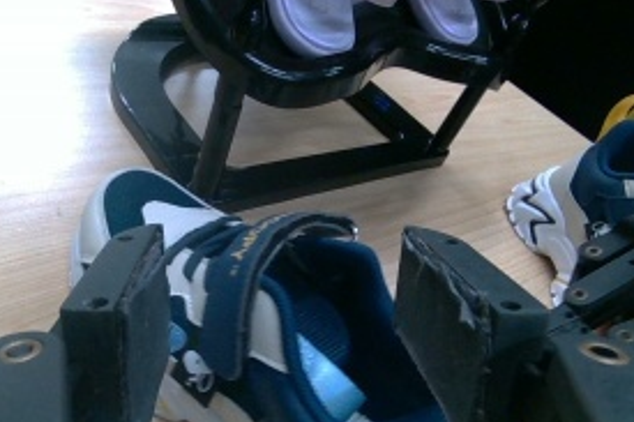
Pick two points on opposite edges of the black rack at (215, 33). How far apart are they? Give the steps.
Actual size: about 28.8 cm
Edges: (114, 102), (476, 102)
Size in the image = 476 - 114 = 362 px
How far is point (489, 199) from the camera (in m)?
0.437
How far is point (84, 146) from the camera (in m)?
0.328
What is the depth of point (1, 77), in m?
0.350
